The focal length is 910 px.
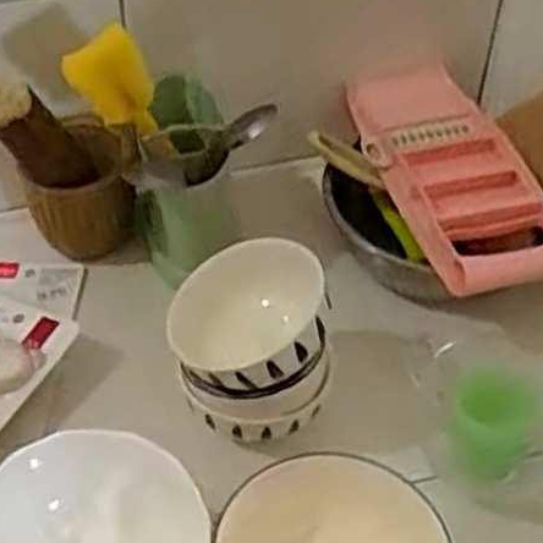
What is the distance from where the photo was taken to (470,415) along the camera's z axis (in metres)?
0.628

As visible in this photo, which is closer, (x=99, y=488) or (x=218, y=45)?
(x=99, y=488)

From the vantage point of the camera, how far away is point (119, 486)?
1.809ft

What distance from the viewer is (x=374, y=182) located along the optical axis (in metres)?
0.790

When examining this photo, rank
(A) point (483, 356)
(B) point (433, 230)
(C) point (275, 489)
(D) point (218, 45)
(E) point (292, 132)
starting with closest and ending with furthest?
1. (C) point (275, 489)
2. (A) point (483, 356)
3. (B) point (433, 230)
4. (D) point (218, 45)
5. (E) point (292, 132)

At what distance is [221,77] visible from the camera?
0.813 m

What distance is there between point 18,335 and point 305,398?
242 mm

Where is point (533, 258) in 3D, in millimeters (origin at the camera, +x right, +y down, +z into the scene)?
(185, -8, 677)

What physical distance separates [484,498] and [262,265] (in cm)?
22.0

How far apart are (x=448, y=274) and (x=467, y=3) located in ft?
0.911

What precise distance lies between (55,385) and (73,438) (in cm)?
13.2

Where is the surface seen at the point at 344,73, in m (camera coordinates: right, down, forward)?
(0.062, -0.173, 0.838)

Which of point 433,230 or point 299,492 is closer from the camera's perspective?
point 299,492

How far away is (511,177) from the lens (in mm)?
741

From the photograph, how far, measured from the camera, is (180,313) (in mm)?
646

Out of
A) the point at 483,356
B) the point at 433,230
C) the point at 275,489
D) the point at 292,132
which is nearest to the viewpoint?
the point at 275,489

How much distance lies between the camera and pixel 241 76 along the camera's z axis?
2.684 feet

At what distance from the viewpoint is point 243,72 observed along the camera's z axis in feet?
2.677

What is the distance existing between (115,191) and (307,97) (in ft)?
0.691

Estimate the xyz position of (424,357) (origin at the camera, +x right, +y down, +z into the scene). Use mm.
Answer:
(105, 60, 637)

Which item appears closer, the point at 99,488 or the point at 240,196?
the point at 99,488

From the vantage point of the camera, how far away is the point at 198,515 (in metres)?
0.554

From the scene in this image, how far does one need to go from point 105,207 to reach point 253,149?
16.8cm
